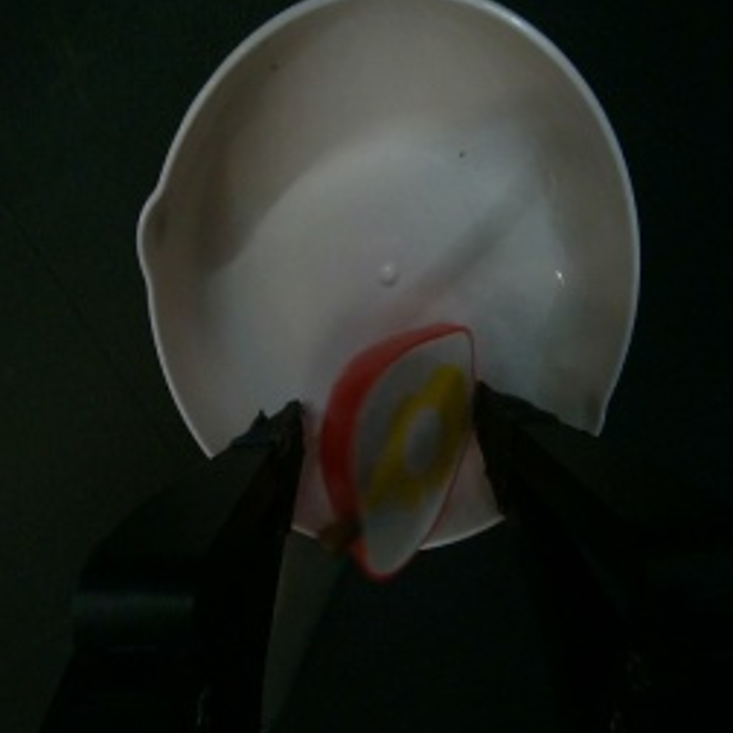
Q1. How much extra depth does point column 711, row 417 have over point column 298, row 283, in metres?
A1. Approximately 0.023 m.

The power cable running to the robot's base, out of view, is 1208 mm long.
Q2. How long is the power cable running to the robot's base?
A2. 1208 mm

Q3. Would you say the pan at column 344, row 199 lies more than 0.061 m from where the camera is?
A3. Yes.

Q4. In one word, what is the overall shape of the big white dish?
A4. Round

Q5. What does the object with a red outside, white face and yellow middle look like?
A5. A toy apple piece

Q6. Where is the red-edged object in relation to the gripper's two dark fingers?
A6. It is between the gripper's two dark fingers.

